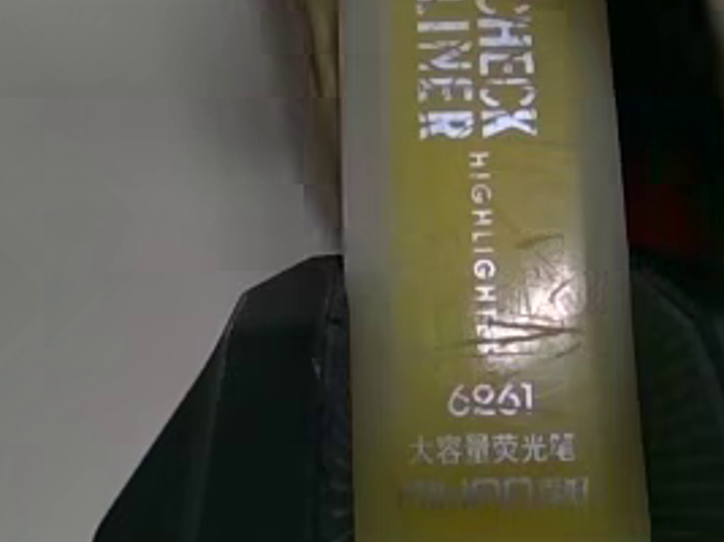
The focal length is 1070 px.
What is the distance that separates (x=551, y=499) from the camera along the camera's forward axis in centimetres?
8.2

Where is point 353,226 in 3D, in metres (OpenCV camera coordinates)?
(-0.001, -0.004, 0.087)

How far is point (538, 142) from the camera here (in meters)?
0.087

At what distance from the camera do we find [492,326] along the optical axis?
3.30 inches

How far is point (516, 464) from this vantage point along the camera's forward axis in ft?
0.270

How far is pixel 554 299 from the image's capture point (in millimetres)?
84

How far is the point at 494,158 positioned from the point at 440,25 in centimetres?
1.2

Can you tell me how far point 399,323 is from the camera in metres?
0.084

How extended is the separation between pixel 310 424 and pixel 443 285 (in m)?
0.020

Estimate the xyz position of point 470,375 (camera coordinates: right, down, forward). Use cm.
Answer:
(0.8, 0.8, 8.3)

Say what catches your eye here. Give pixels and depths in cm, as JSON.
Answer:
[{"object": "highlighter", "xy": [492, 201], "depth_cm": 8.6}]

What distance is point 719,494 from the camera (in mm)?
67

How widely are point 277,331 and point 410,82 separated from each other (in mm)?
24

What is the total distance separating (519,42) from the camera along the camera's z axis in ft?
0.289
